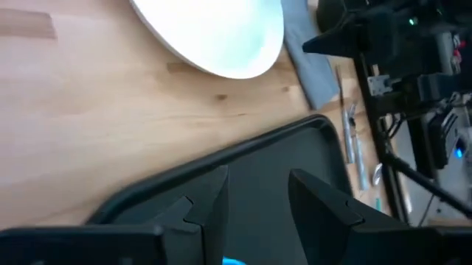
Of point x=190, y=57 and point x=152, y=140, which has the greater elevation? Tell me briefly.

Of point x=190, y=57 and point x=152, y=140, point x=190, y=57 is higher.

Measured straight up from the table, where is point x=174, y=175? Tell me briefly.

Measured up from the table, point x=174, y=175 is at 1.5cm.

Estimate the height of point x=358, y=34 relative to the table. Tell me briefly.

Measured up from the table, point x=358, y=34 is at 13.5cm.

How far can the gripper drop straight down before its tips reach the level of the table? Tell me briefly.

The fingertips are 16.6cm off the table.

